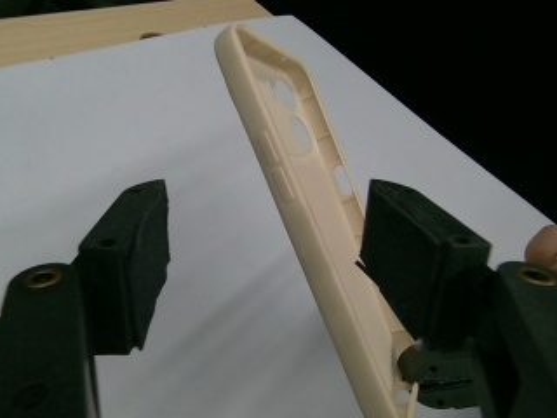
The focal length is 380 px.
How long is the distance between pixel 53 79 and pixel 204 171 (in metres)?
0.16

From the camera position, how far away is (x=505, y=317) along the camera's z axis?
7.1 cm

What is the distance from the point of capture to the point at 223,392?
234 millimetres

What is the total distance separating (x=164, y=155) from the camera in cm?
32.6

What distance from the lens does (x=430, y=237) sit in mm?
82

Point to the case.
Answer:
[301, 190]

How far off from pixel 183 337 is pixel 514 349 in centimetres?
21.2

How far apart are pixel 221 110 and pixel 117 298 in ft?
1.14

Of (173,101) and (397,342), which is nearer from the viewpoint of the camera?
(397,342)

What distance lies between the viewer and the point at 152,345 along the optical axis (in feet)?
0.76

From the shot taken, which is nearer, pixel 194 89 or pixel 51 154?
pixel 51 154

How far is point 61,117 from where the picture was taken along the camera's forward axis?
304mm

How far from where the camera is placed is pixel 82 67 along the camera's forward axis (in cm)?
35.0

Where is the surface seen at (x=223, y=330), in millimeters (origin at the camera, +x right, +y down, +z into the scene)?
(-38, 83, 257)

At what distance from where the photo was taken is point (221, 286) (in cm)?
27.6

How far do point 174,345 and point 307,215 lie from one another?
15.0 cm

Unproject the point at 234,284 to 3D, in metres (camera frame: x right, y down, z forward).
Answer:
(-0.034, 0.057, 0.281)

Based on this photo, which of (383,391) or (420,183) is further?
(420,183)
